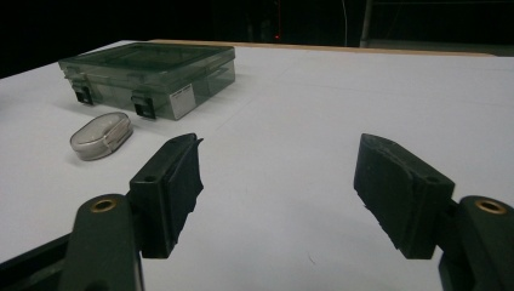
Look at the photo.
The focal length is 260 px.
<question>Tell me if the small oval silver case @ x=98, y=138 is up or down from the box @ x=152, y=79 in this photo.
[1] up [2] down</question>
<answer>2</answer>
<question>Suppose the fingers open to 4 centimetres. Is the small oval silver case @ x=98, y=138 narrow enough to slip between them?
[1] Yes [2] No</question>
<answer>2</answer>
